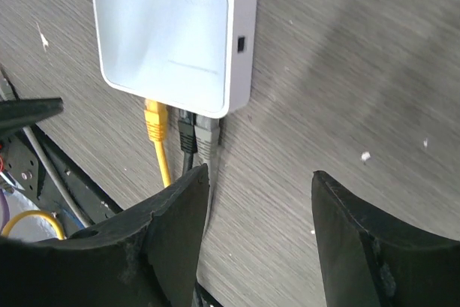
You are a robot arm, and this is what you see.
**Question:** Robot, is the yellow plug seen at (156,112) under 18 centimeters from your finger tips?
**Answer:** Yes.

